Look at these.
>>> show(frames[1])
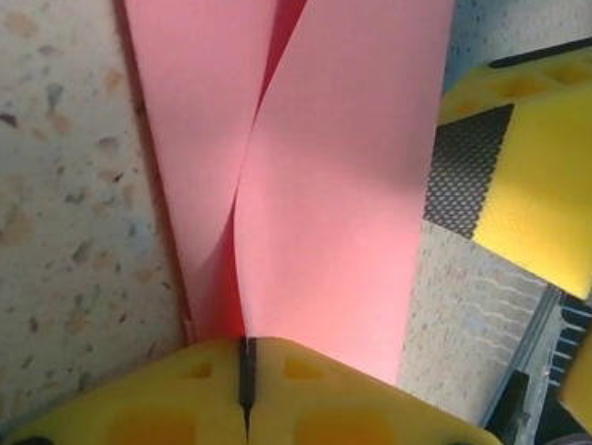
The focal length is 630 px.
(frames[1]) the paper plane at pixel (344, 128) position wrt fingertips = 0.016m to the right, 0.027m up, 0.027m forward
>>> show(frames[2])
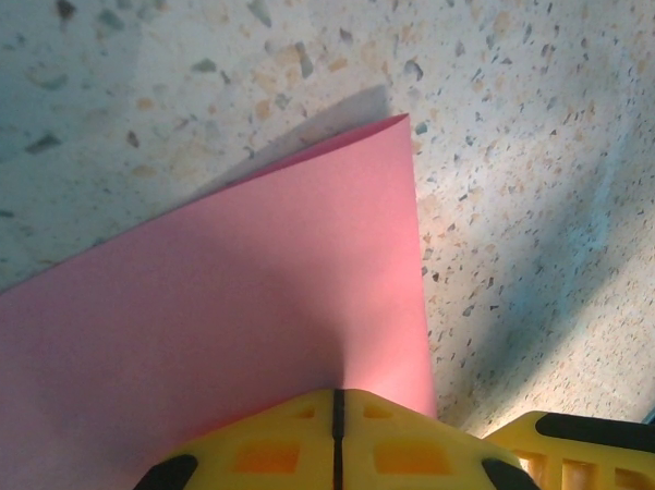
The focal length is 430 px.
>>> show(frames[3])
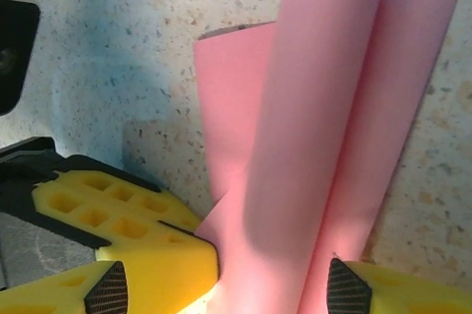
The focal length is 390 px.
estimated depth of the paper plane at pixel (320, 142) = 0.093m
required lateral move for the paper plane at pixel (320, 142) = right
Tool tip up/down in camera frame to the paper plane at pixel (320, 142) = up
